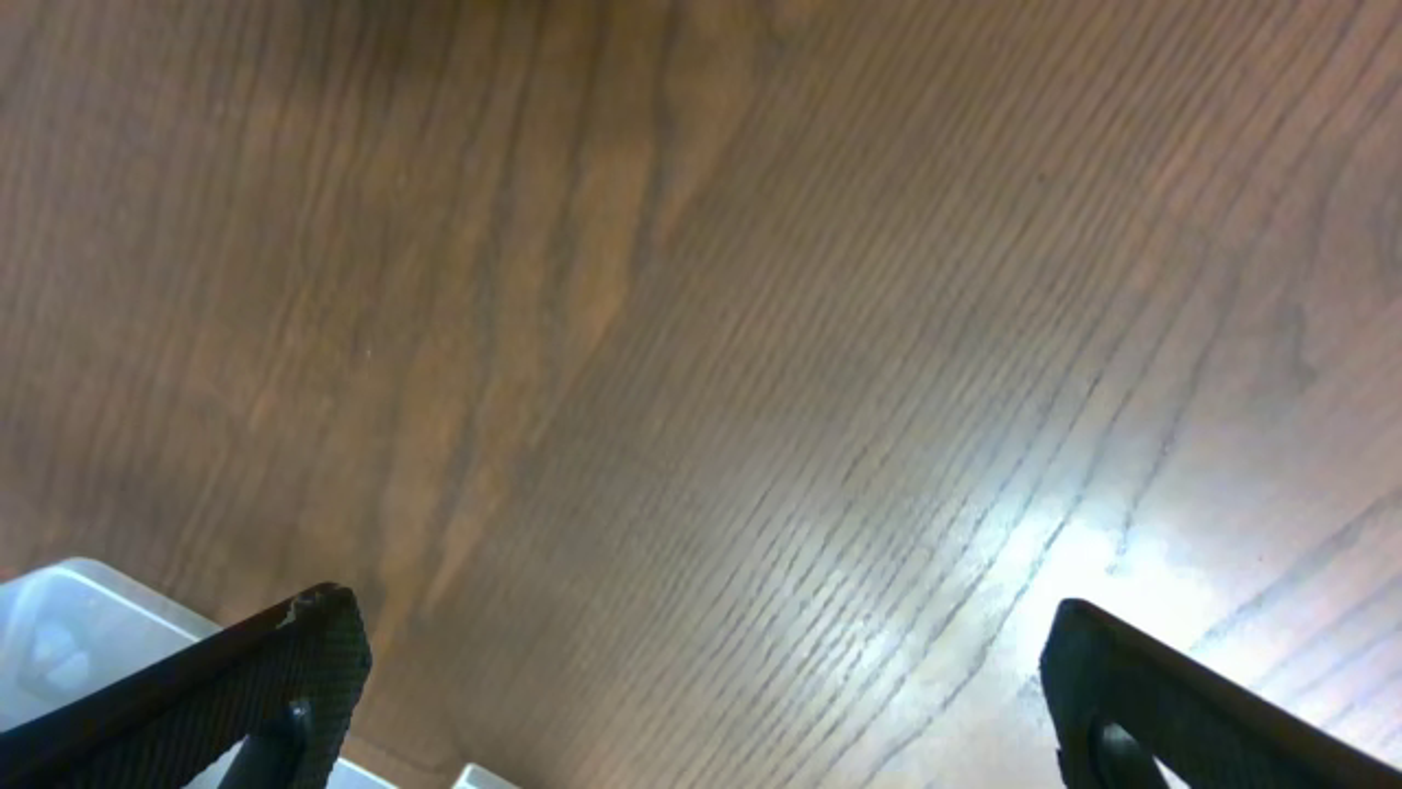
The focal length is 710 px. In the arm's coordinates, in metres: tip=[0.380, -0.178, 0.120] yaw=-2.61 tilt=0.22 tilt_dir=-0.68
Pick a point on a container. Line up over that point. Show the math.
Container: pixel (53, 625)
Where the gripper would land: (729, 413)
Error right in the picture ~ -0.249 m
Error up in the picture ~ -0.089 m
Picture right, in the arm's axes = (cos(yaw), sin(yaw)) = (cos(-2.61), sin(-2.61)) = (-0.862, -0.507)
Picture up, in the arm's axes = (-sin(yaw), cos(yaw)) = (0.507, -0.862)
Move = error right * picture right + error up * picture up = -0.249 * (-0.862, -0.507) + (-0.089) * (0.507, -0.862) = (0.170, 0.203) m
Goal = tip + move = (0.380, -0.178) + (0.170, 0.203) = (0.550, 0.025) m
Length of the move = sqrt(0.170**2 + 0.203**2) = 0.265 m
Lined up to begin with (within 0.02 m)? 0.265 >= 0.02, so no
